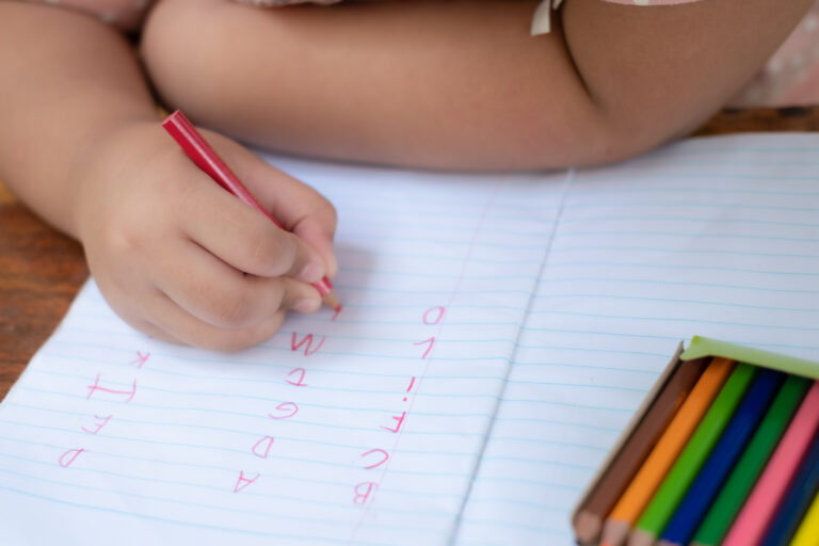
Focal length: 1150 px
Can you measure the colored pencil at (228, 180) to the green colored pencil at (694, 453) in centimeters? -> 15.5 cm
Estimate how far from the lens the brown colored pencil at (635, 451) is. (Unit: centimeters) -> 27.0 cm
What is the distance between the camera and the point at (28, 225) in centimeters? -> 41.1 cm
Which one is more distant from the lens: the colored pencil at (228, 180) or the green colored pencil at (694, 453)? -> the colored pencil
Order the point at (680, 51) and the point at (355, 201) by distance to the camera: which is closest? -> the point at (680, 51)
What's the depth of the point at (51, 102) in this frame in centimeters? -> 39.9 cm
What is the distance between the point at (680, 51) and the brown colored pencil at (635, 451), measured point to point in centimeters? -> 13.3 cm
